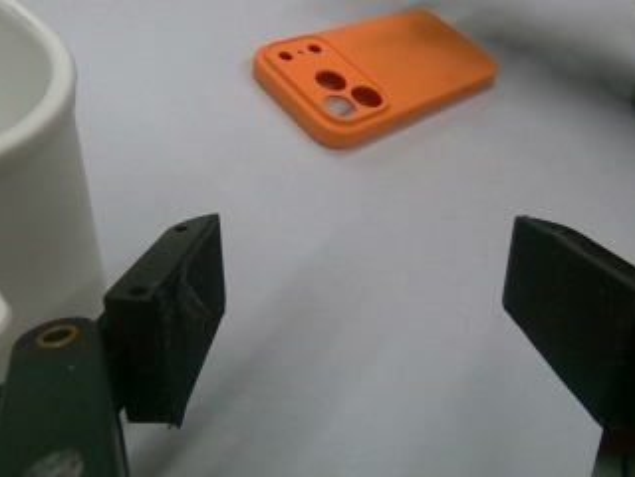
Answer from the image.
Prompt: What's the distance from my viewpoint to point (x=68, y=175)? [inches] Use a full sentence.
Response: The range from the camera to point (x=68, y=175) is 2.8 in.

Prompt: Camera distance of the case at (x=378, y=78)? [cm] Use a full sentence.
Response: Along the camera's viewing axis, the case at (x=378, y=78) is 23.7 cm out.

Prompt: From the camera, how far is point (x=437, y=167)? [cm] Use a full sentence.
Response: The range from the camera to point (x=437, y=167) is 22.4 cm.

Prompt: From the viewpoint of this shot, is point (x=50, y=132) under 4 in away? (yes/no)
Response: Yes

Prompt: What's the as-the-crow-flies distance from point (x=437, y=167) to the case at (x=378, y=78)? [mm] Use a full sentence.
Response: The straight-line distance between point (x=437, y=167) and the case at (x=378, y=78) is 60 mm.

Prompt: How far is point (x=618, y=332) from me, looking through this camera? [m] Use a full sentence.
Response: Looking through the camera, point (x=618, y=332) is about 0.072 m away.

